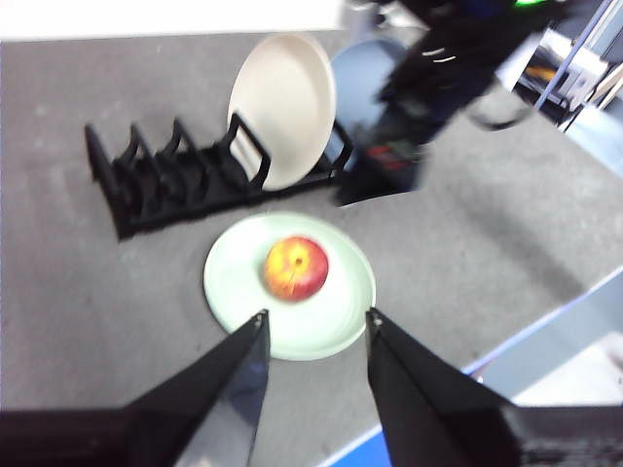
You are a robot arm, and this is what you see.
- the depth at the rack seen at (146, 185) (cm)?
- 55.7 cm
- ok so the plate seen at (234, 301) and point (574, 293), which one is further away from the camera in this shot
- Point (574, 293)
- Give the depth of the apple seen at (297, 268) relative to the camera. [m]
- 0.474 m
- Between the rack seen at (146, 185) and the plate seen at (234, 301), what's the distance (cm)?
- 19.2 cm
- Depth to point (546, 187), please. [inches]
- 31.7 in
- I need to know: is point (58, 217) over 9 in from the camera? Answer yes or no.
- Yes
